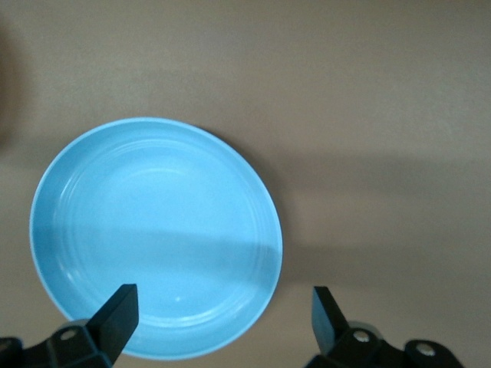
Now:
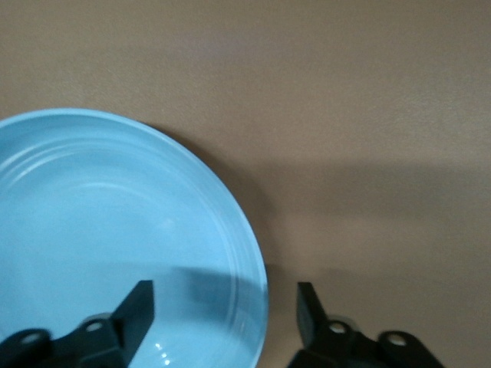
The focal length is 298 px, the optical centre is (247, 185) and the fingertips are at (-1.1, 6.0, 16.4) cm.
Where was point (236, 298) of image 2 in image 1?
[257, 256]
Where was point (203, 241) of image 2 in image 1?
[235, 212]
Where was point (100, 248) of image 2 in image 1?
[158, 219]
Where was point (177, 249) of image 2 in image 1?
[216, 219]
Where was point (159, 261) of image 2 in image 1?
[201, 228]
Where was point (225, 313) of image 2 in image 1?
[248, 269]
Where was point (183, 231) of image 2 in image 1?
[221, 205]
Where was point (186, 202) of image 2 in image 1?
[224, 183]
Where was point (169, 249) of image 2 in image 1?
[210, 219]
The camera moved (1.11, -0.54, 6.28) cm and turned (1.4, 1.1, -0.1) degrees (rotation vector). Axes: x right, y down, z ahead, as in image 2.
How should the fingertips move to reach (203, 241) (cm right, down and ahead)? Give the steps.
Match in image 1: (235, 212)
Lens distortion: small
Corrected for the turn = (235, 212) rotated by (-1.4, -1.1, 0.1) degrees = (229, 219)
Parallax in x = 229 - 203 = 26 px
Pixels from centre = 229 - 247 = -18 px
Depth = (focal length * move right - pixels from centre * move ahead) / parallax = (298 * 1.11 - (-18) * 6.28) / 26 = (330.78 - (-113.04)) / 26 = 443.82 / 26 = 17.1 cm
Right of the camera = (x - centre x) * depth / focal length = (203 - 247) * 17.1 / 298 = -2.5 cm
Down from the camera = (y - centre y) * depth / focal length = (241 - 185) * 17.1 / 298 = 3.2 cm
From the fingertips = (right, down, depth) - fingertips = (-2.5, 3.2, 17.1) - (-1.1, 6.0, 16.4) = (-1.4, -2.8, 0.7) cm
Between the fingers? no
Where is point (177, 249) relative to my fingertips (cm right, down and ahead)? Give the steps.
Match in image 1: (216, 219)
Lens distortion: small
Corrected for the turn = (216, 219) rotated by (-1.4, -1.1, 0.1) degrees = (210, 226)
Parallax in x = 210 - 177 = 33 px
Pixels from centre = 210 - 247 = -37 px
Depth = (focal length * move right - pixels from centre * move ahead) / parallax = (298 * 1.11 - (-37) * 6.28) / 33 = (330.78 - (-232.36)) / 33 = 563.14 / 33 = 17.1 cm
Right of the camera = (x - centre x) * depth / focal length = (177 - 247) * 17.1 / 298 = -4.0 cm
Down from the camera = (y - centre y) * depth / focal length = (249 - 185) * 17.1 / 298 = 3.7 cm
From the fingertips = (right, down, depth) - fingertips = (-4.0, 3.7, 17.1) - (-1.1, 6.0, 16.4) = (-2.9, -2.3, 0.7) cm
Between the fingers? no
